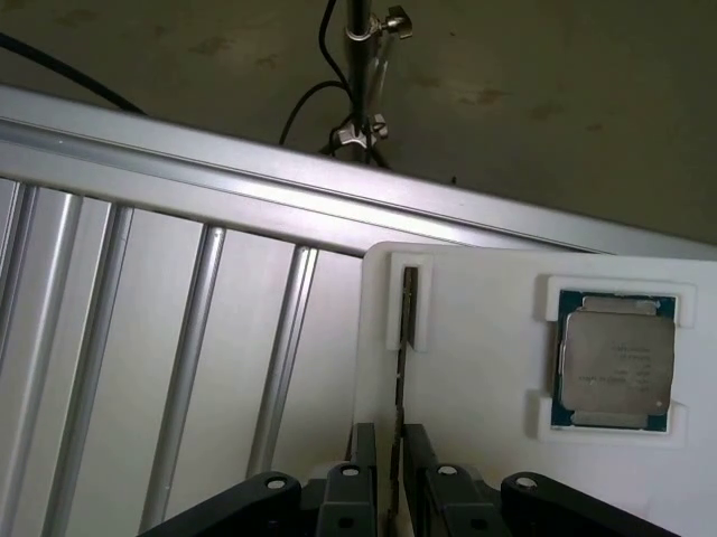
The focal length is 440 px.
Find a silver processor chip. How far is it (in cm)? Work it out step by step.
Pixel: (618, 347)
Edge pixels: (613, 425), (620, 300)
Apparent span = √((620 - 613)² + (425 - 300)²) = 125 px
Actual span ≈ 4.8 cm
Depth = focal length · actual span / apparent span = 440 · 4.8 / 125 = 16.9 cm
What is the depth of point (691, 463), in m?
0.178
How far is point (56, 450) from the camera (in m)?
0.183
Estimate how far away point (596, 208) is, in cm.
103.4
